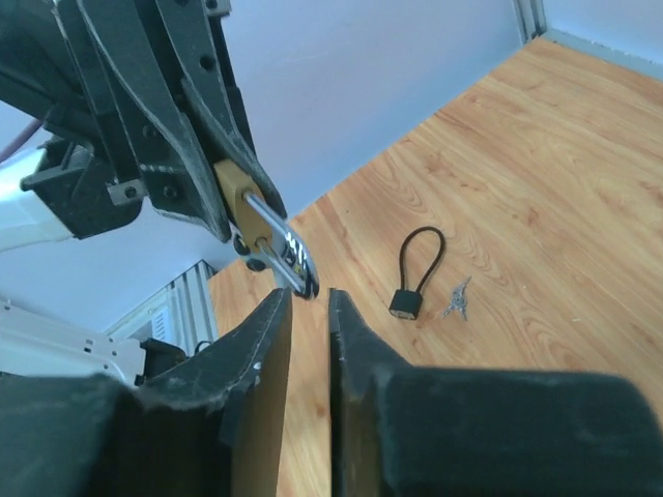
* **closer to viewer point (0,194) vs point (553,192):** Point (0,194).
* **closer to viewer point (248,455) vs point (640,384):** Point (248,455).
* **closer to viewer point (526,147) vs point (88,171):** Point (88,171).
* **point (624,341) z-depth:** 0.429 metres.
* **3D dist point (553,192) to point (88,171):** 0.515 metres.
